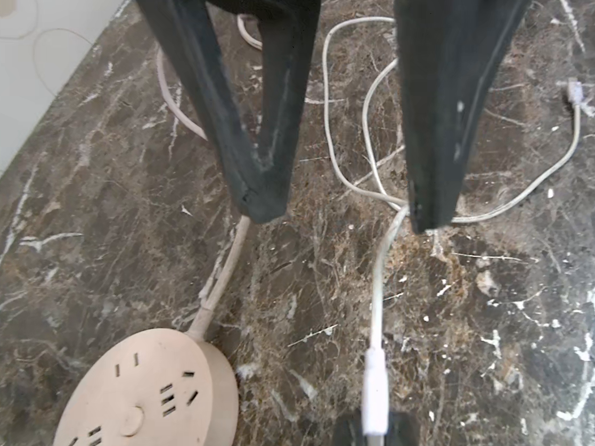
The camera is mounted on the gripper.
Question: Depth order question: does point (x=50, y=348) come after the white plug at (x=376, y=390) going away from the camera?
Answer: yes

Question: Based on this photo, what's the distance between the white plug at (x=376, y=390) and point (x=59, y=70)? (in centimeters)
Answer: As the crow flies, the white plug at (x=376, y=390) to point (x=59, y=70) is 64.3 cm.

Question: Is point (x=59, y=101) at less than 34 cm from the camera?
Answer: no

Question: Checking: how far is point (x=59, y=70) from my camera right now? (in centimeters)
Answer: The distance between the lens and point (x=59, y=70) is 58.0 cm.

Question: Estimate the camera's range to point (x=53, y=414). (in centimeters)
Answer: The camera is separated from point (x=53, y=414) by 29.0 cm.

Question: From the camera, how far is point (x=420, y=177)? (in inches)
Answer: Seen from the camera, point (x=420, y=177) lies at a depth of 2.8 in.

